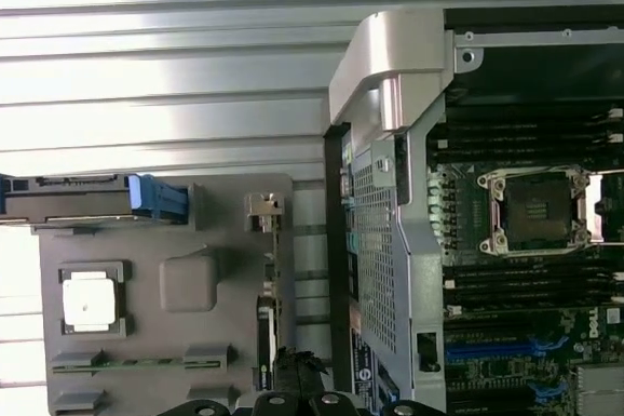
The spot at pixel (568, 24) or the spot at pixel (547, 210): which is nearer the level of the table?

the spot at pixel (547, 210)

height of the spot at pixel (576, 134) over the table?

about 0.7 in

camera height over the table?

about 14.8 in

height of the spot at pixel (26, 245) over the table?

about 0.0 in

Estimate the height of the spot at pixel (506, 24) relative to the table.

about 6.6 in

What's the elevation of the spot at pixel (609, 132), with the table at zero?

about 0.9 in

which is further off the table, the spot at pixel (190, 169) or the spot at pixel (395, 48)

the spot at pixel (395, 48)

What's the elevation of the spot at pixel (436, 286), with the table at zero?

about 6.6 in

